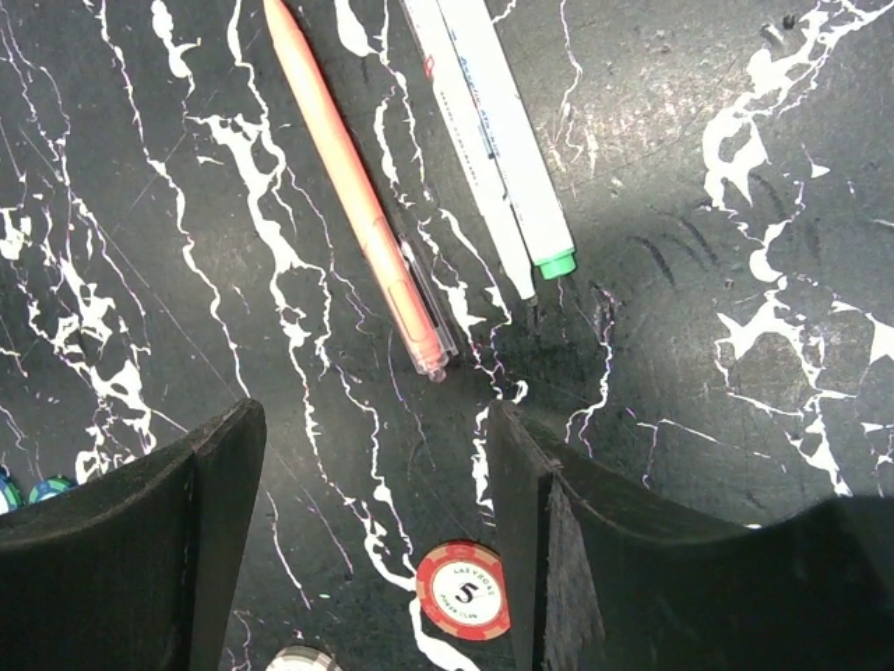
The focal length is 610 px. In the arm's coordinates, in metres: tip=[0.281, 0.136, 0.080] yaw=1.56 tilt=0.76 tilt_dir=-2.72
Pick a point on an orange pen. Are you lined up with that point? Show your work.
Orange pen: at (321, 118)
Where the gripper would land if it went straight down: (442, 361)
Gap right in the image ≈ -0.042 m
Gap up in the image ≈ 0.080 m
Image right, in the arm's axes = (cos(yaw), sin(yaw)) = (cos(1.56), sin(1.56)) = (0.011, 1.000)
Image up, in the arm's axes = (-sin(yaw), cos(yaw)) = (-1.000, 0.011)
Move = gap right × image right + gap up × image up = -0.042 × (0.011, 1.000) + 0.080 × (-1.000, 0.011) = (-0.080, -0.041) m
Goal = tip + move = (0.281, 0.136) + (-0.080, -0.041) = (0.201, 0.095) m
Distance to move = √((-0.080)² + (-0.041)²) = 0.090 m
Lined up (within 0.02 m)? 0.090 ≥ 0.02, so no
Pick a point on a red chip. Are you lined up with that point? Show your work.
Red chip: at (461, 579)
Where the gripper would land if it went straight down: (442, 361)
Gap right in the image ≈ 0.006 m
Gap up in the image ≈ -0.085 m
Image right, in the arm's axes = (cos(yaw), sin(yaw)) = (cos(1.56), sin(1.56)) = (0.011, 1.000)
Image up, in the arm's axes = (-sin(yaw), cos(yaw)) = (-1.000, 0.011)
Move = gap right × image right + gap up × image up = 0.006 × (0.011, 1.000) + (-0.085) × (-1.000, 0.011) = (0.085, 0.005) m
Goal = tip + move = (0.281, 0.136) + (0.085, 0.005) = (0.366, 0.141) m
Distance to move = √(0.085² + 0.005²) = 0.085 m
Lined up (within 0.02 m)? 0.085 ≥ 0.02, so no
